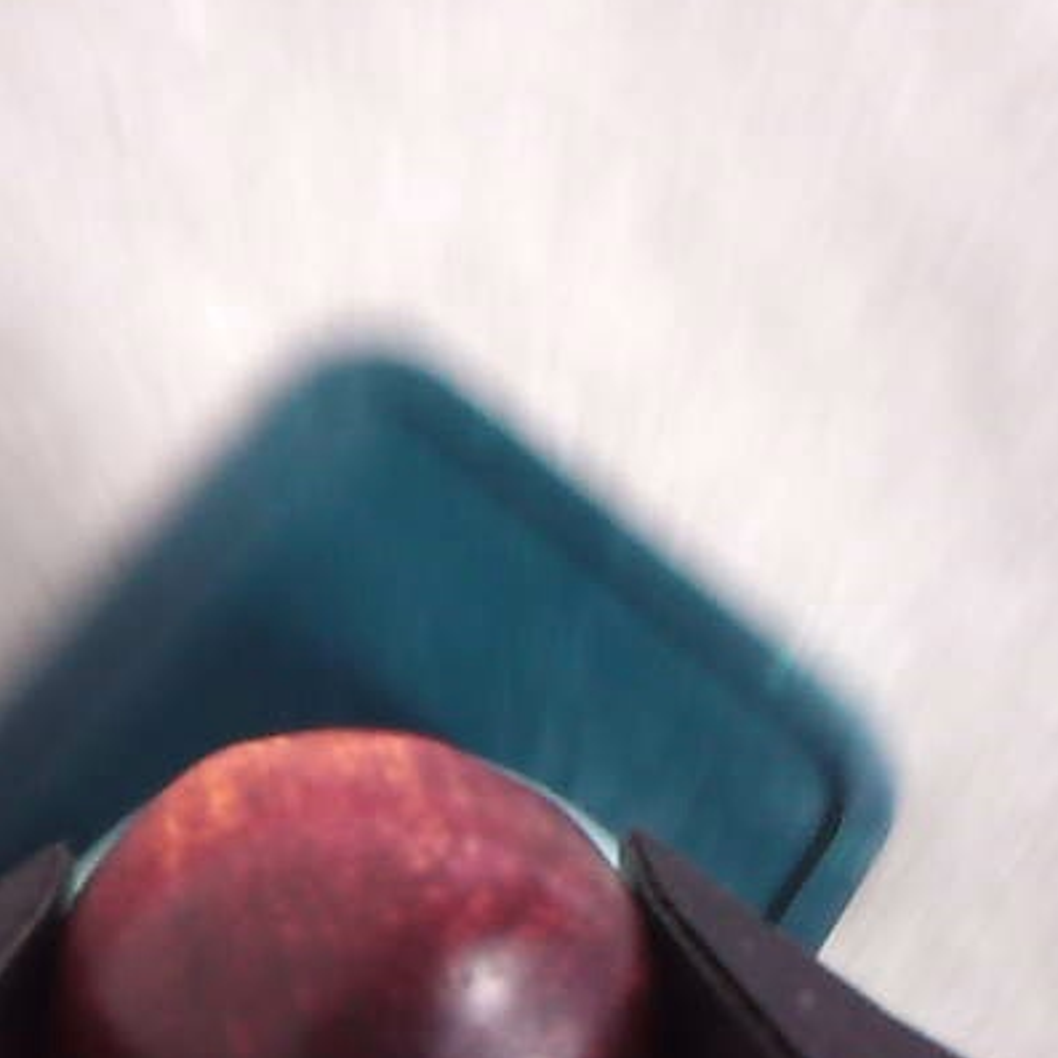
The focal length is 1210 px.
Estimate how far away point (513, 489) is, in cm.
27.9
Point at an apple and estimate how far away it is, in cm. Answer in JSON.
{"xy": [353, 984], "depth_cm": 8.6}
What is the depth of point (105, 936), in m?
0.096
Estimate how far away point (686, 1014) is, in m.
0.098
